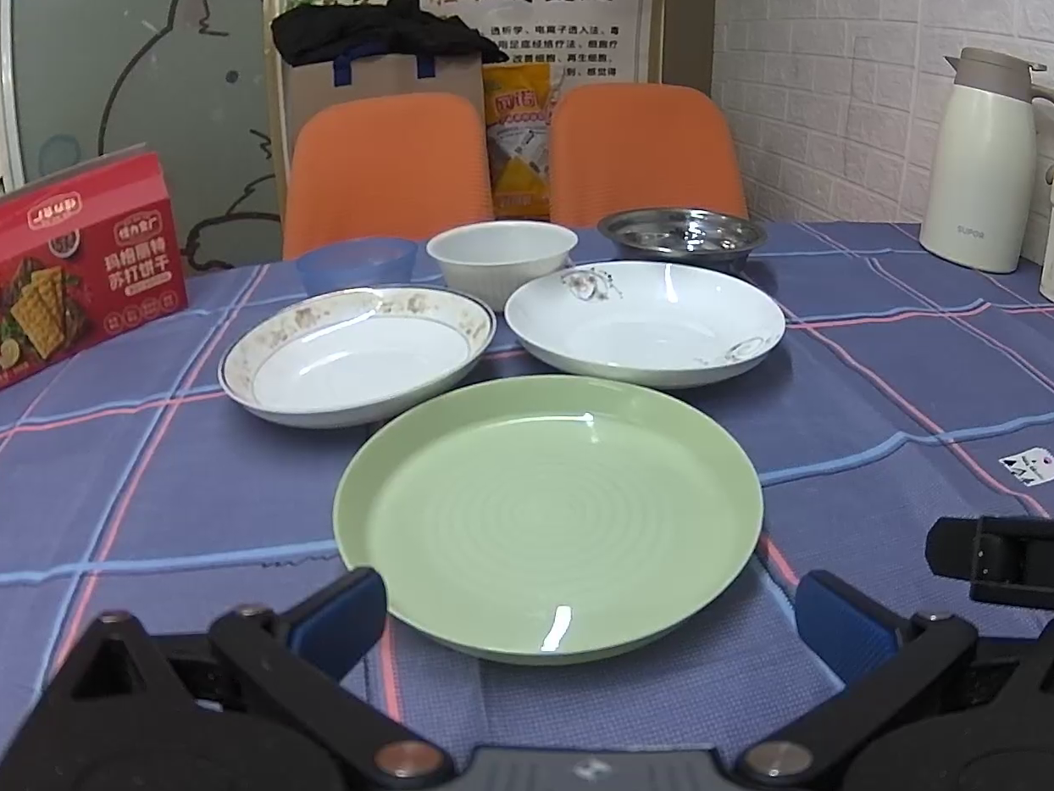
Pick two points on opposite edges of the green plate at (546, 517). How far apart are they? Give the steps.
Physical span ≈ 17.3 cm
Edge pixels: (334, 519), (761, 519)
Span in the image = 761 - 334 = 427 px
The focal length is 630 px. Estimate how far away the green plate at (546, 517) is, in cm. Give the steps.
Distance = focal length · physical span / span in the image = 630 · 17.3 / 427 = 25.5 cm
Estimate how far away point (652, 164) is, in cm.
105.4
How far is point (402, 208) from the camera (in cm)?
94.8
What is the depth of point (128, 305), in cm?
43.8
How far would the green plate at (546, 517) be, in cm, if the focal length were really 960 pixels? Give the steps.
Distance = focal length · physical span / span in the image = 960 · 17.3 / 427 = 38.9 cm
